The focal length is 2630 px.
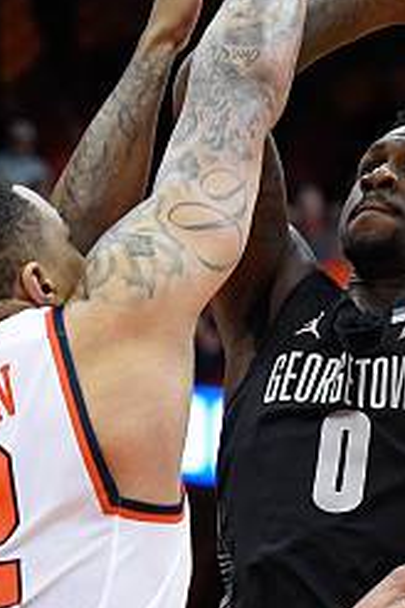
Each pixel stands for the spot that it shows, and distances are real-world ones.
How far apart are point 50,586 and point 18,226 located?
0.62 meters

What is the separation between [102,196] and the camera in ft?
16.6

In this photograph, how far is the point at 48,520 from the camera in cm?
384

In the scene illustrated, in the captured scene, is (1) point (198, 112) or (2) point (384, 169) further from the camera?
(2) point (384, 169)

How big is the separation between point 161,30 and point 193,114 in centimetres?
74

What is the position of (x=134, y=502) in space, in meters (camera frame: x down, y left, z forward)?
(0.29, 0.10, 3.89)

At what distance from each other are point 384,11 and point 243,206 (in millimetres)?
1324

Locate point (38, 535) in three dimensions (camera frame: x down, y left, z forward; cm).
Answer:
(34, 24, 384)

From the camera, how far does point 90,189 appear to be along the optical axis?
16.6 feet

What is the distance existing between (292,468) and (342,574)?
0.26 metres

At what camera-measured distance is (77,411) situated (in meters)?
3.86

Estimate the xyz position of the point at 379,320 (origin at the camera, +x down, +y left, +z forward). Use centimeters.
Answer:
(3, -34, 512)

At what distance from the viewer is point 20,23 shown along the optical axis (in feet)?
73.2

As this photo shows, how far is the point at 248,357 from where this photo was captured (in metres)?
5.34

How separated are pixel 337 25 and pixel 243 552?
3.59 feet

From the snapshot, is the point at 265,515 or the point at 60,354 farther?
the point at 265,515

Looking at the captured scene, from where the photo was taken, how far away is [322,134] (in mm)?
22955

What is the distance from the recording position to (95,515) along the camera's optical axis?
12.7ft

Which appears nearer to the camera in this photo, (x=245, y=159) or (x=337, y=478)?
(x=245, y=159)

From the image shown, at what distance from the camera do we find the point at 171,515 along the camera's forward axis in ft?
12.9

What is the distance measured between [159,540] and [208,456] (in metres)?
12.4
